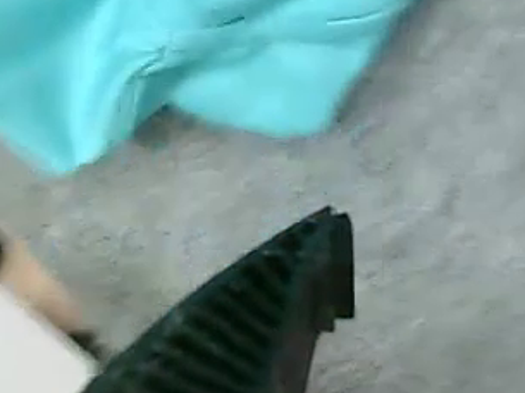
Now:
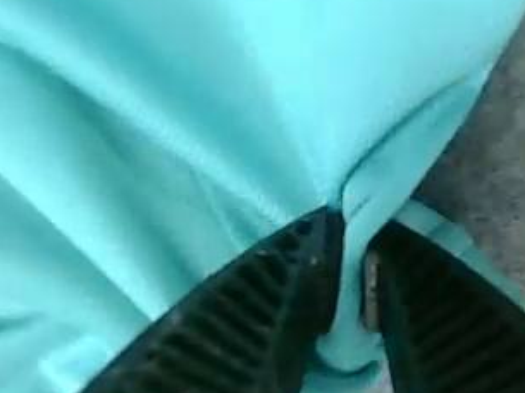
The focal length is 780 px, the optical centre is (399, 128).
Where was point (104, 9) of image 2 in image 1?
out of view
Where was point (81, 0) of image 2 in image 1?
out of view
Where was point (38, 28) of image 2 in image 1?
out of view
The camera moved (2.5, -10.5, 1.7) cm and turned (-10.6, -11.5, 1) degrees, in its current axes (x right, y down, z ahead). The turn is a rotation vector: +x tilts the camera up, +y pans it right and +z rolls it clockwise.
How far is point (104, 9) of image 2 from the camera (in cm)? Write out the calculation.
In image 1: out of view, so can't triangulate
Depth by eye ~ 14.8 cm
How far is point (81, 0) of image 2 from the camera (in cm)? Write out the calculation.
In image 1: out of view, so can't triangulate
Depth by eye ~ 14.8 cm
